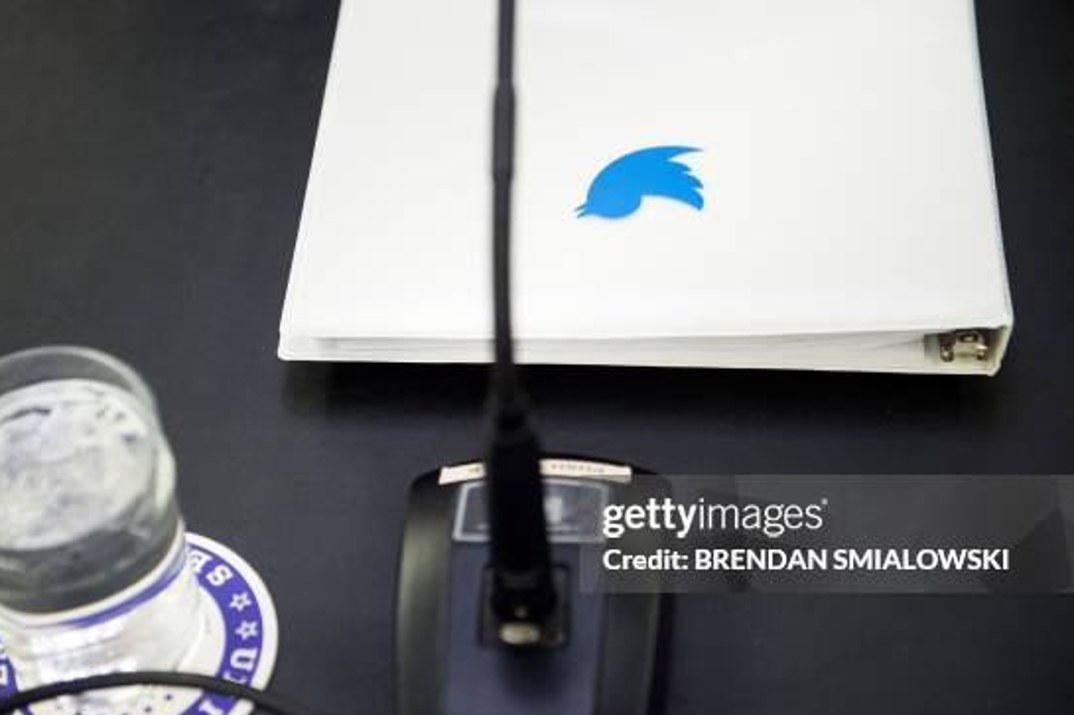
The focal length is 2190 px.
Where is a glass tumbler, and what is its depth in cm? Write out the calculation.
Pixel: (66, 513)
Opposite edges: (2, 359), (129, 670)
Apparent size = √((129 - 2)² + (670 - 359)²) = 336 px
Physical size ≈ 10.0 cm
Depth = focal length · physical size / apparent size = 2190 · 10.0 / 336 = 65.2 cm
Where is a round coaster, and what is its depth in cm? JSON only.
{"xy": [138, 712], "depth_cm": 66.4}
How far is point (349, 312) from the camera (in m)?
0.736
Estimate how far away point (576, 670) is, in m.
0.620
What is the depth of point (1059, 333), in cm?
75.3
